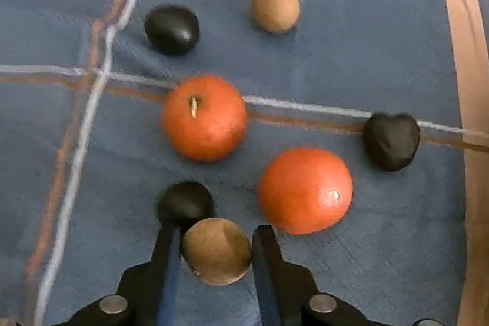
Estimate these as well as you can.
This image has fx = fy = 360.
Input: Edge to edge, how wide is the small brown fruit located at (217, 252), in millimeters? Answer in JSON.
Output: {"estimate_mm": 25}
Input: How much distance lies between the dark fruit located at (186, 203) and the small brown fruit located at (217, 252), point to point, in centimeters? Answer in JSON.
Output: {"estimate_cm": 2.9}
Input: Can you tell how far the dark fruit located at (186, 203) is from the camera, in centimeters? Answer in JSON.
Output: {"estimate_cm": 14.7}
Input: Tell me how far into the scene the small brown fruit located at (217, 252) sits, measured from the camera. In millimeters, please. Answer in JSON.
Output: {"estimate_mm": 125}
